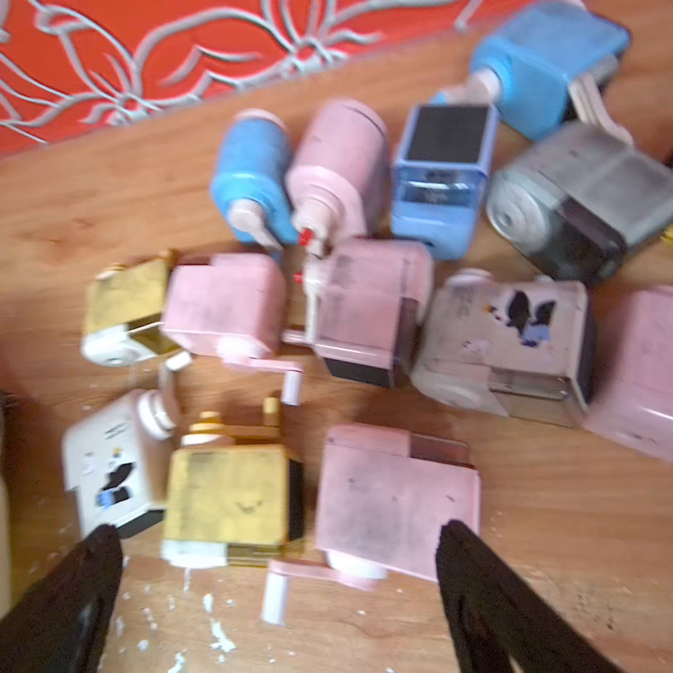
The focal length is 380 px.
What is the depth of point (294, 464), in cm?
24.1
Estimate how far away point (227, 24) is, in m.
0.421
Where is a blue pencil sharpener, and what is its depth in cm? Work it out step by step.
Pixel: (447, 141)
Endpoints: (394, 164), (485, 187)
Apparent size = sqrt((485 - 394)^2 + (187 - 164)^2) = 94 px
Physical size ≈ 5.8 cm
Distance = focal length * physical size / apparent size = 380 * 5.8 / 94 = 23.4 cm
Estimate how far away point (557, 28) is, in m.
0.279
